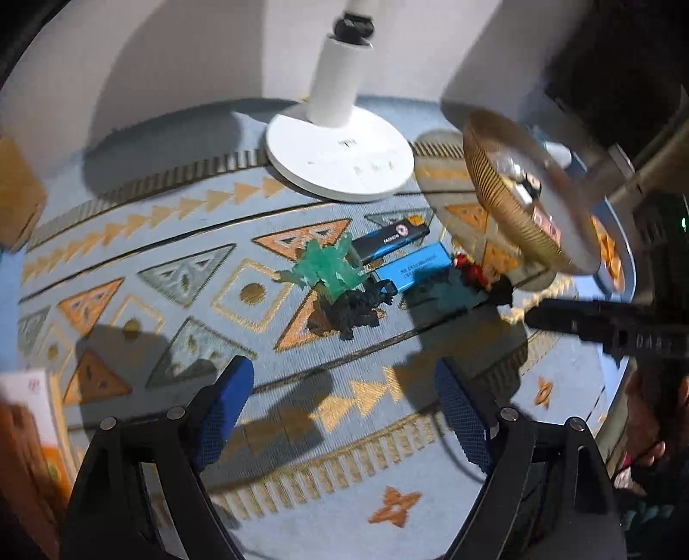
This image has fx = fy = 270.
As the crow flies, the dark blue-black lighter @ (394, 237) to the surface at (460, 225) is 10 cm.
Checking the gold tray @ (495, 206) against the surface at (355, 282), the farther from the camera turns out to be the gold tray @ (495, 206).
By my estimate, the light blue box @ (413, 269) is 21 cm from the camera.
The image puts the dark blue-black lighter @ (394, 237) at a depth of 22 cm.
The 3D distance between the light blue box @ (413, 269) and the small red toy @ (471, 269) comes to 6 cm.
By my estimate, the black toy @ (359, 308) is 18 cm from the camera.
